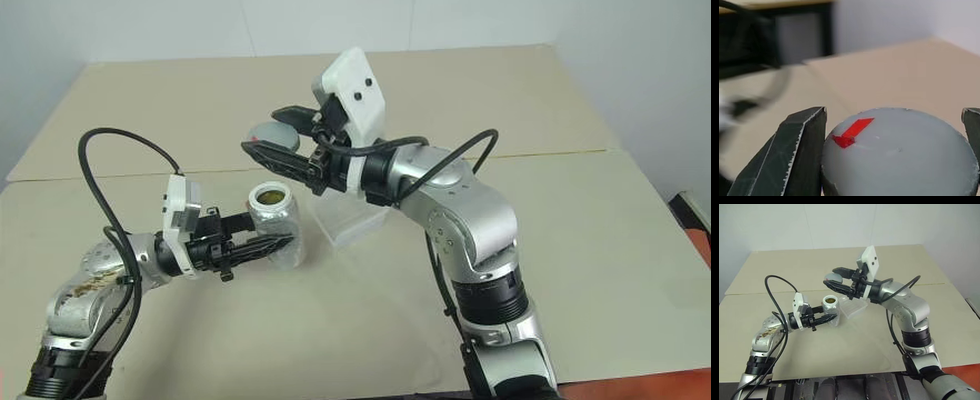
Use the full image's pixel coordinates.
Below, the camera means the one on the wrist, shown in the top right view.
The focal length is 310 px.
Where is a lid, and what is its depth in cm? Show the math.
Pixel: (899, 171)
Opposite edges: (822, 172), (979, 179)
Size in pixels = √((979 − 822)² + (179 − 172)²) = 157 px
True size ≈ 4.3 cm
Depth = focal length × true size ÷ size in pixels = 310 × 4.3 ÷ 157 = 8.5 cm
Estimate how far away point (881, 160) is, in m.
0.088
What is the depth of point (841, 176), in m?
0.083
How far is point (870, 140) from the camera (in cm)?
9.6
